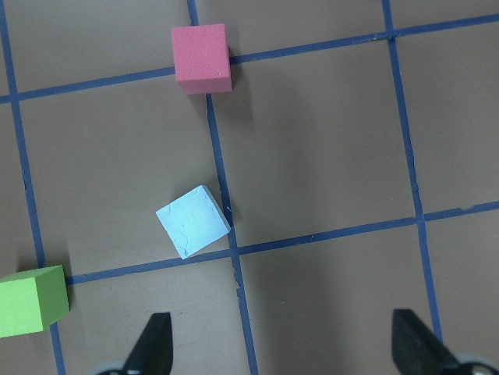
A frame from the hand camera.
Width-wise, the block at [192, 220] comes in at 6.2 cm.
